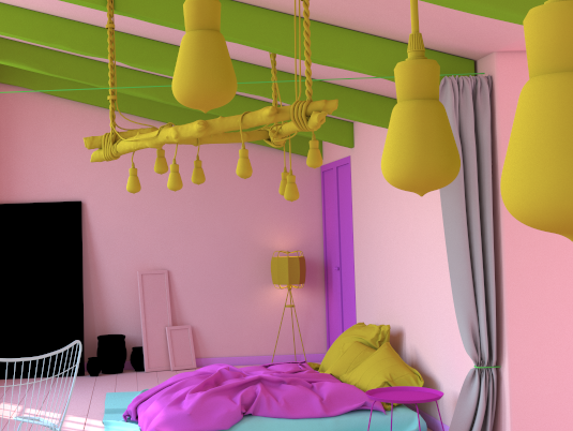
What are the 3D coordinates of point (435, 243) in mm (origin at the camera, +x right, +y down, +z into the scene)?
(1234, 237, 8131)

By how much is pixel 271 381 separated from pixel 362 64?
9.53ft

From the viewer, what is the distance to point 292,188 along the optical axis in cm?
630

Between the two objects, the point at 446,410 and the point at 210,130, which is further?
the point at 446,410

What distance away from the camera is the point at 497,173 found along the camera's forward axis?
6.75 m

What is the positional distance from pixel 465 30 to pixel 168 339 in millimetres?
6894

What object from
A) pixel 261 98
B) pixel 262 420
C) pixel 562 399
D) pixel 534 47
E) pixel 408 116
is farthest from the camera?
pixel 261 98

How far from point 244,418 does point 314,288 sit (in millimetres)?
4827

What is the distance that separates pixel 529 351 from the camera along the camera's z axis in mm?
6723

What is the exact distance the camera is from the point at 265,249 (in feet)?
41.1

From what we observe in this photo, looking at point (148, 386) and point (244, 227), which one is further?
point (244, 227)

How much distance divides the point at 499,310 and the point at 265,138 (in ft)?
6.75

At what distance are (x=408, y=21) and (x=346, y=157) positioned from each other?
15.7 ft

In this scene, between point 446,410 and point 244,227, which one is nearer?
point 446,410

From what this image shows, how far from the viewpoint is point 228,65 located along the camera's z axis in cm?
145

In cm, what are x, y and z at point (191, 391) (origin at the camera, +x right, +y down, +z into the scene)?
(-81, 151, 809)

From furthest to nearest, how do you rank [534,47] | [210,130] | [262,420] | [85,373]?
1. [85,373]
2. [262,420]
3. [210,130]
4. [534,47]

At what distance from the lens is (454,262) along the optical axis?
22.3 ft

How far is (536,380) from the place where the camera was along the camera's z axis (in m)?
6.73

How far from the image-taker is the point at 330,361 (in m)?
9.41

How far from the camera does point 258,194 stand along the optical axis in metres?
12.5

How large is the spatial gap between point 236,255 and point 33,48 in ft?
12.7

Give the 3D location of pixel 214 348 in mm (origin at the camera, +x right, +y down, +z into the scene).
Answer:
(-939, 1741, 12390)
